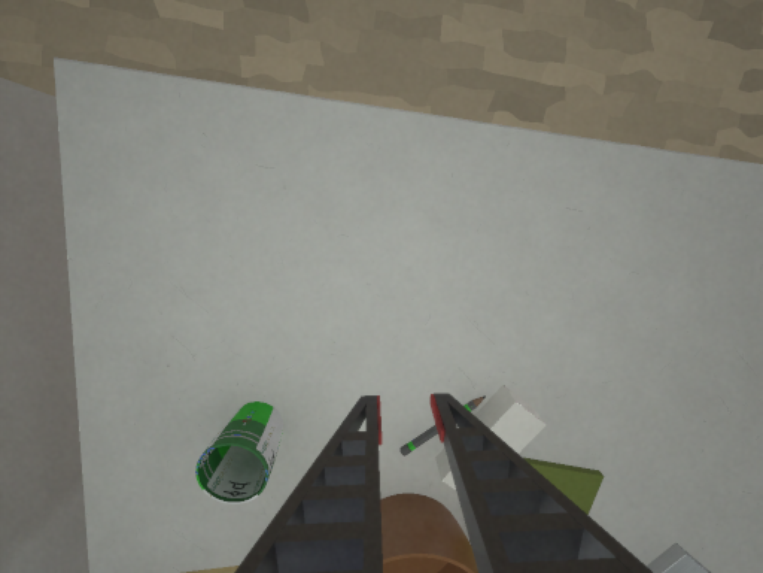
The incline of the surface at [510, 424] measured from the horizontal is 0°.
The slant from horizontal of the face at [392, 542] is 88°.
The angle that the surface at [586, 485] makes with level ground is 0°.
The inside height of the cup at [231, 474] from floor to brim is 2.4 in.
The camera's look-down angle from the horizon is 77°.
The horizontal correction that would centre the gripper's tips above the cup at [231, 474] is 7.3 in.
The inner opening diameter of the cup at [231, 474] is 2.0 in.
